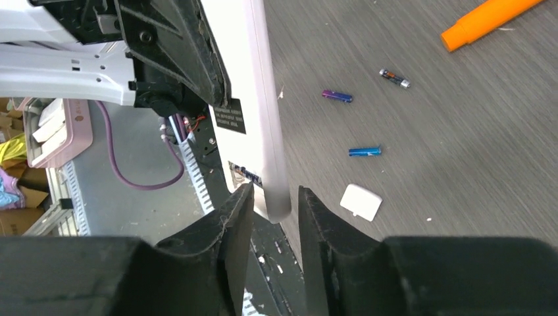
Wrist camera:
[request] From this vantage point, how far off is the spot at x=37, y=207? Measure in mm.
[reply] About 2225 mm
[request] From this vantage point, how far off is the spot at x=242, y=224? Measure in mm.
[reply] About 107 mm
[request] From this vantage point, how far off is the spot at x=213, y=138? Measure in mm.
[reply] About 503 mm
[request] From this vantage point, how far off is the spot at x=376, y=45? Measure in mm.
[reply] About 396 mm
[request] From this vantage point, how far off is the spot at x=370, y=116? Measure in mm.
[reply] About 392 mm
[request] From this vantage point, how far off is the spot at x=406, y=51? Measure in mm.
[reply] About 377 mm
